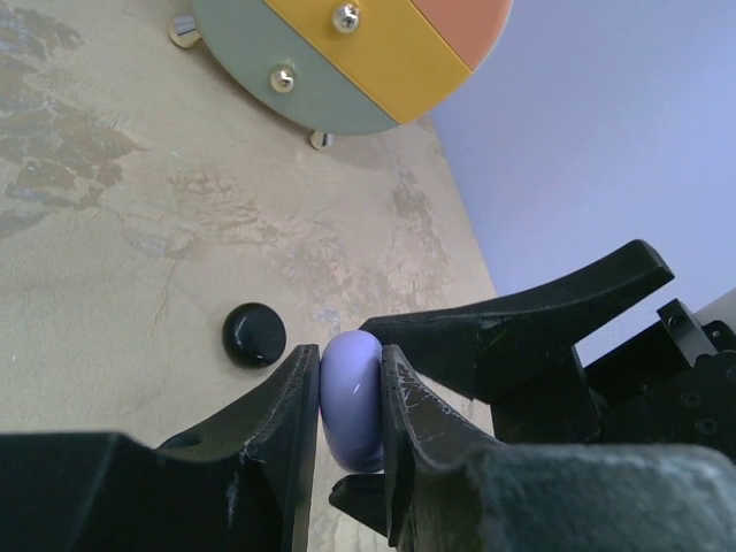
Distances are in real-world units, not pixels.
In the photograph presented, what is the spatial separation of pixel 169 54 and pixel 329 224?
199mm

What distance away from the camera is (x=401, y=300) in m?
0.492

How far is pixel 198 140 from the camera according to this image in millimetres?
363

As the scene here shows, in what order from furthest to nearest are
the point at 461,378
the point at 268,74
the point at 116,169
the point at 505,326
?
the point at 268,74
the point at 116,169
the point at 461,378
the point at 505,326

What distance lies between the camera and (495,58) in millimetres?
664

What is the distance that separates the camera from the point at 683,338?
16.0 centimetres

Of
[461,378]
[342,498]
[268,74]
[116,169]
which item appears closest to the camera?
[342,498]

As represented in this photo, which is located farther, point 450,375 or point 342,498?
point 450,375

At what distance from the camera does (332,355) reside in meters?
0.144

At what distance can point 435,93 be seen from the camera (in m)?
0.389

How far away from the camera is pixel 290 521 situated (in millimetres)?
88

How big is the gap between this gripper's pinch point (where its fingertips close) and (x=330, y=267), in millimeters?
284

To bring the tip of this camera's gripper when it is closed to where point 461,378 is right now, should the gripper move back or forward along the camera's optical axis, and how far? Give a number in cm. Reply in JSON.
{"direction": "forward", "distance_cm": 5.2}

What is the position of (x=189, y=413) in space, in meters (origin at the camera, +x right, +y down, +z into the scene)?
(-0.119, 0.086, 0.286)

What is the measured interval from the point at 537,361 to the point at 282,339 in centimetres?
19.9

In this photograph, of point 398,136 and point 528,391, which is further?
point 398,136

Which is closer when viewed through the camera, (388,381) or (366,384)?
(388,381)

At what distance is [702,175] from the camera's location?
52.7 cm

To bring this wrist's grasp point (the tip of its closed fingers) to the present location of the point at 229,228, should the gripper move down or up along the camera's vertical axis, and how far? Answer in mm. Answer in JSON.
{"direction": "up", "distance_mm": 66}

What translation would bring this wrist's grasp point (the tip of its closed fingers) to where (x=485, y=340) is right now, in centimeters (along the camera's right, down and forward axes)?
(5.5, 0.0, 3.7)

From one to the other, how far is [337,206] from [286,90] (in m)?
0.127

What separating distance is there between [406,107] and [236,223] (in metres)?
0.182

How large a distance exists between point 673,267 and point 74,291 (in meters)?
0.621

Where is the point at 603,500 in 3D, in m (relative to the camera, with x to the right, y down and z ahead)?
(0.016, 0.016, 0.031)

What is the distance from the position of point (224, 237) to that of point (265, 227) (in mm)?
43

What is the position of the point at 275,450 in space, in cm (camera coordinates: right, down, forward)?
(-1.7, 2.9, 7.5)

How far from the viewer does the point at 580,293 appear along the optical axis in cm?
17.4
